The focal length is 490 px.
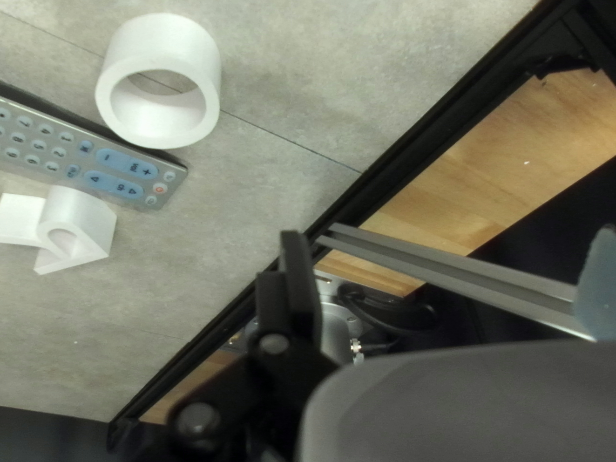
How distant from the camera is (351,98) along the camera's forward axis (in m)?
0.32

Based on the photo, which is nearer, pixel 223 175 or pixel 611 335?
pixel 611 335

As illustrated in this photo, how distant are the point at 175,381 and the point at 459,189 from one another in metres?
0.40

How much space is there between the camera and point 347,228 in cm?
37.5

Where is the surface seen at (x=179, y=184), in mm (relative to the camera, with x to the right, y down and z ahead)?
(-89, -32, 340)

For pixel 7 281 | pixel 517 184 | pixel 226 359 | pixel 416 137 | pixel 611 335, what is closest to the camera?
pixel 611 335

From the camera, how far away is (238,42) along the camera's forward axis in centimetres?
28.5

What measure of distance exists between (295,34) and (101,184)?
0.528 ft

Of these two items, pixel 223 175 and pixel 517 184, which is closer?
pixel 223 175

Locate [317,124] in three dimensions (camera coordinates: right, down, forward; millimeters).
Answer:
(6, -71, 336)

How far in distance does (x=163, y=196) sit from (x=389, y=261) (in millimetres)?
162

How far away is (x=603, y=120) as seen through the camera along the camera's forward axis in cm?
35.9

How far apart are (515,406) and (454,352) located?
0.043 feet

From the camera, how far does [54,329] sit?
1.700ft

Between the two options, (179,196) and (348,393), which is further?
(179,196)

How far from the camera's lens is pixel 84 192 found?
1.171 ft

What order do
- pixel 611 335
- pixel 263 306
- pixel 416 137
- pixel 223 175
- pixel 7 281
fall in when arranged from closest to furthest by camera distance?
pixel 263 306 < pixel 611 335 < pixel 416 137 < pixel 223 175 < pixel 7 281

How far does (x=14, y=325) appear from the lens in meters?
0.51

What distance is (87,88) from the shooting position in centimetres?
29.8

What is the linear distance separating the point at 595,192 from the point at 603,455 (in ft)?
1.21

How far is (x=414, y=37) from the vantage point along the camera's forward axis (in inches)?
11.58

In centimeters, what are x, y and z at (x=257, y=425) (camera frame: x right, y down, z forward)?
(-1.1, 4.1, 10.3)
